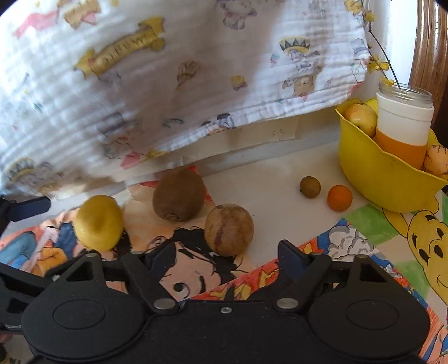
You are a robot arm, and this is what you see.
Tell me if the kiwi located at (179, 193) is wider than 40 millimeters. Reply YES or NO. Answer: YES
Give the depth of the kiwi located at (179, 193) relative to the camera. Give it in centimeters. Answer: 21.1 centimeters.
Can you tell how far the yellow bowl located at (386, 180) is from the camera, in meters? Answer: About 0.190 meters from the camera.
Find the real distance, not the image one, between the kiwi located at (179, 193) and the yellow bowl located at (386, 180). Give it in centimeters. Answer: That's roughly 23.4 centimeters.
